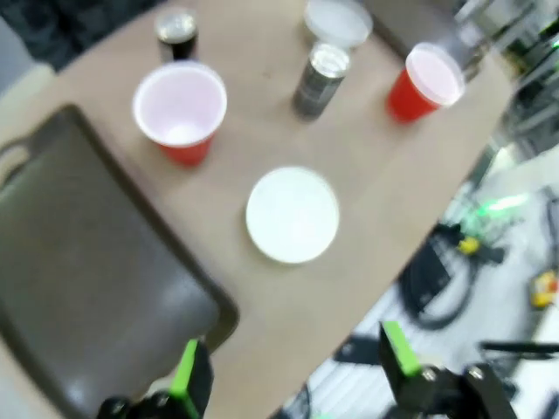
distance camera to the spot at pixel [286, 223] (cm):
37.1
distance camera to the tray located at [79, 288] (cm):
32.3
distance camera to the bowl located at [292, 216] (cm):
37.3
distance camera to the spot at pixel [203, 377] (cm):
11.4
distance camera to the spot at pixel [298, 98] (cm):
40.4
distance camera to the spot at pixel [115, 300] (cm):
33.4
